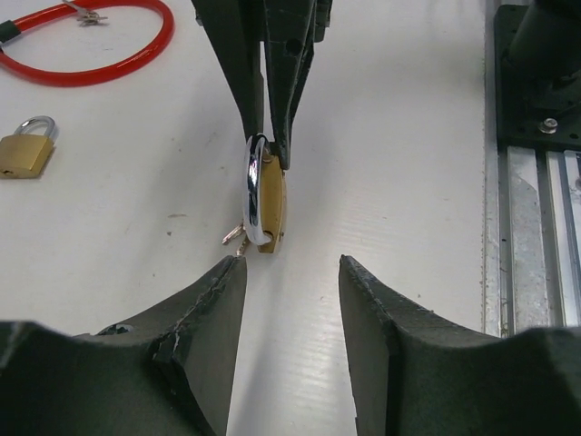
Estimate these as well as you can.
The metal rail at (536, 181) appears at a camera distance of 281 millimeters.
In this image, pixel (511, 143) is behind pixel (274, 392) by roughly 83 millimeters.
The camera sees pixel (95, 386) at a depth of 47 millimeters.
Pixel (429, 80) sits 344 millimeters from the camera.
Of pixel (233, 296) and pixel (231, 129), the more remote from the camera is pixel (231, 129).
